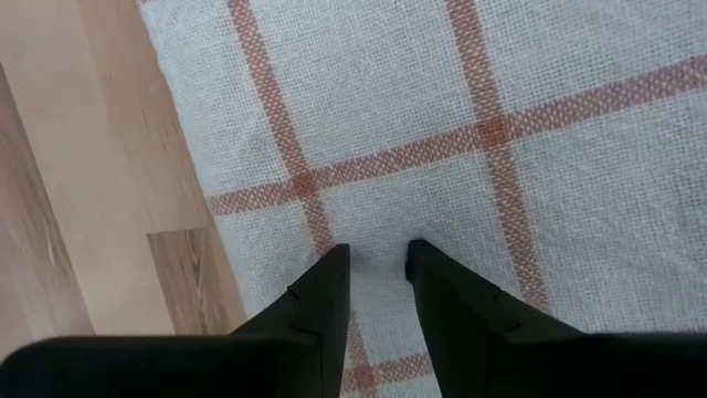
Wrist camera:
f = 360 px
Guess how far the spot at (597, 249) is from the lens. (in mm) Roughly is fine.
Around 95 mm
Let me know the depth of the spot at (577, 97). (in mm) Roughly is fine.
Around 88 mm
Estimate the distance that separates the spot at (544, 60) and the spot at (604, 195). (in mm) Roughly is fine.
Around 38 mm
